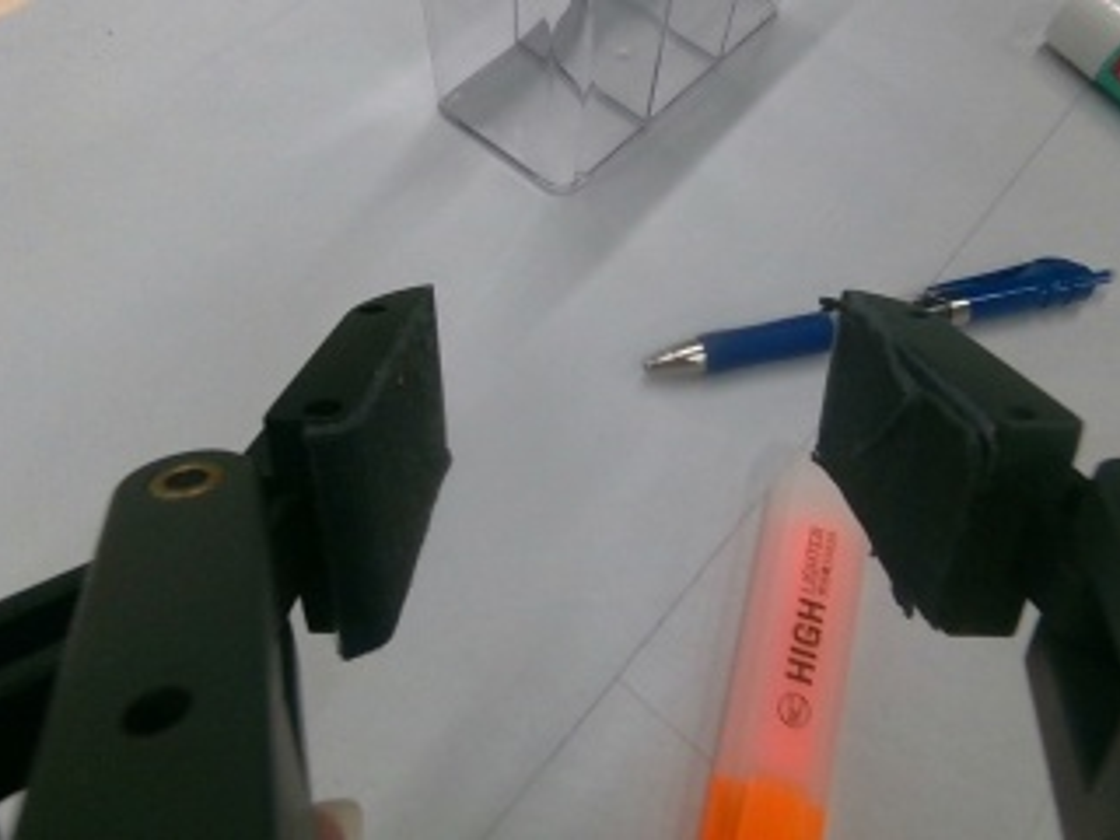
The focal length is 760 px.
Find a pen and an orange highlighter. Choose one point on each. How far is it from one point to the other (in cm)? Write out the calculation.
Pen: at (1051, 281), depth ~ 22.4 cm
Orange highlighter: at (782, 715), depth ~ 16.4 cm
Offset across the image ~ 14.2 cm
Depth offset = 22.4 - 16.4 = 6.0 cm
Total distance = sqrt(offset across the image**2 + depth offset**2) = sqrt(14.2**2 + 6.0**2) = 15.4 cm
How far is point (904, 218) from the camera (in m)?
0.243
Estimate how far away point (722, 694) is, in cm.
17.9
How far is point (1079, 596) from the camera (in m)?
0.072
